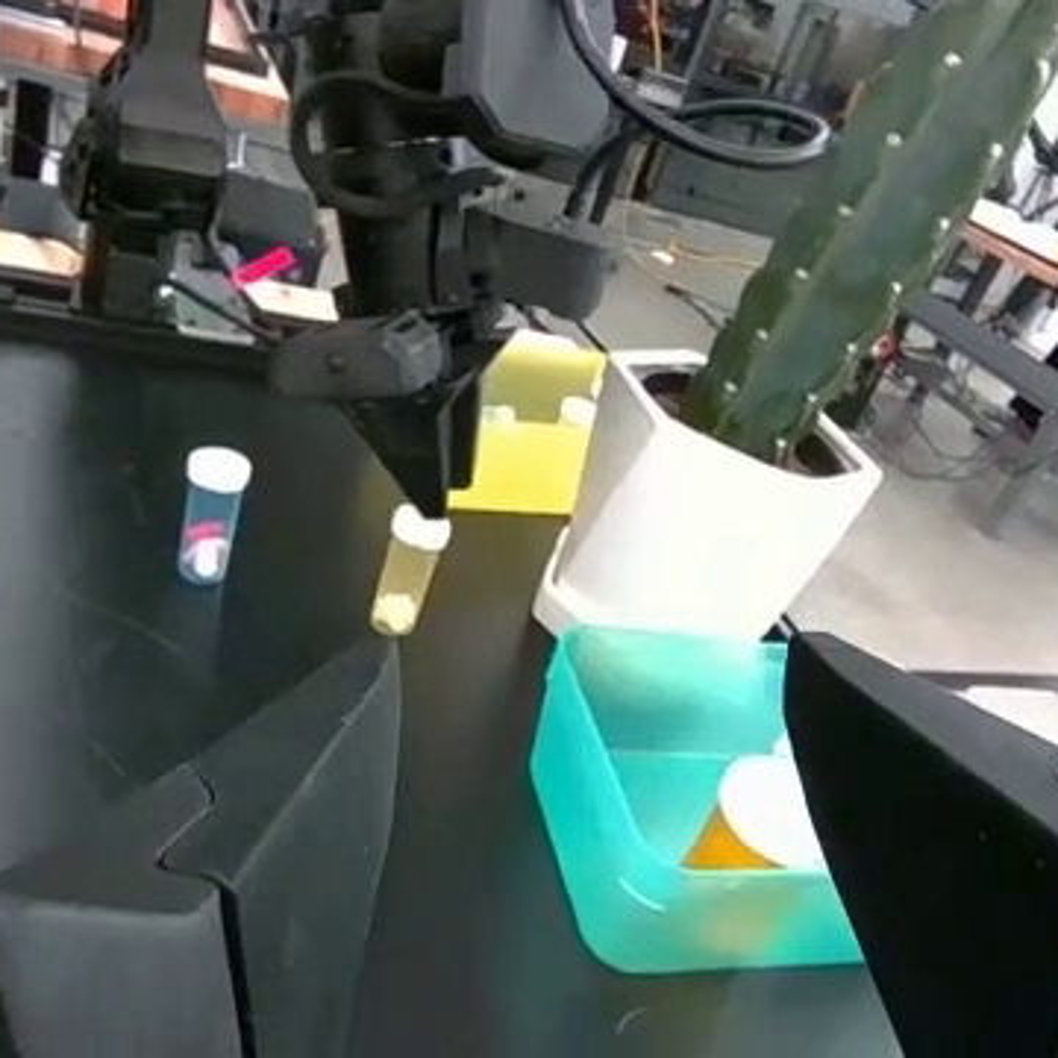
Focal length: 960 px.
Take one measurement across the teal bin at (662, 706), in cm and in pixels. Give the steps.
True span ≈ 13.2 cm
Opposite edges: (637, 632), (722, 968)
Span in pixels = √((722 - 637)² + (968 - 632)²) = 347 px
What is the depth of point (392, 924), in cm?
32.7
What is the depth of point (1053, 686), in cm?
232.8
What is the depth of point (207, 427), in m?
0.559
